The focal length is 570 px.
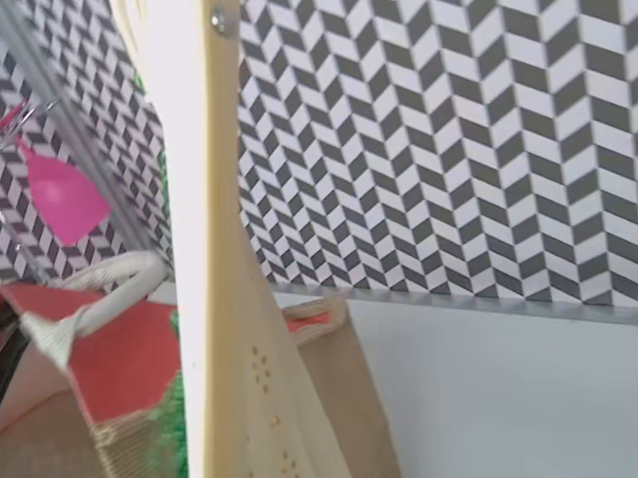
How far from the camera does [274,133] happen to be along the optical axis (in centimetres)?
59.0

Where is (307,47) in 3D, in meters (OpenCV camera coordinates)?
(-0.015, -0.158, 0.517)

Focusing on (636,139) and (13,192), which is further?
(13,192)

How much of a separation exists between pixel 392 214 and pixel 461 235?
62 millimetres

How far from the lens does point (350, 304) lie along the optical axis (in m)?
0.684

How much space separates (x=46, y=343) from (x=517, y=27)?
37.8cm

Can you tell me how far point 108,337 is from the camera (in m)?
0.266

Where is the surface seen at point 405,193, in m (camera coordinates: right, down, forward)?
(0.073, -0.040, 0.572)

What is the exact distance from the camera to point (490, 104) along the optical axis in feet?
1.608

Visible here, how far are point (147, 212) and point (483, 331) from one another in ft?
1.405

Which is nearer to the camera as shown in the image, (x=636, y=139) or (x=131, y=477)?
(x=131, y=477)

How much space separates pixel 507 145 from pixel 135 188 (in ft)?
1.471

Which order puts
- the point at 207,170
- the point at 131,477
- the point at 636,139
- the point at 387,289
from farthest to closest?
the point at 387,289 > the point at 636,139 > the point at 131,477 > the point at 207,170

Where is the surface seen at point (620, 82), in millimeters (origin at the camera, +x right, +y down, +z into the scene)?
(191, -98, 448)

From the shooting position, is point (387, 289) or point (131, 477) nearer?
point (131, 477)

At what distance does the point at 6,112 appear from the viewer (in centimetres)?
73.1

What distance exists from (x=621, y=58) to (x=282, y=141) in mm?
274

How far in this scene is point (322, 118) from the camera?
55.6 centimetres

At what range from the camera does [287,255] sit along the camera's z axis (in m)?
0.693

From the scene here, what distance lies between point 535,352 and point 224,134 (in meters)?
0.539

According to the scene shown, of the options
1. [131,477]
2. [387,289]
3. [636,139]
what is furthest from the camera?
[387,289]

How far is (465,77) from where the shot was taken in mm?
484

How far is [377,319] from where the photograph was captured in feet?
2.147
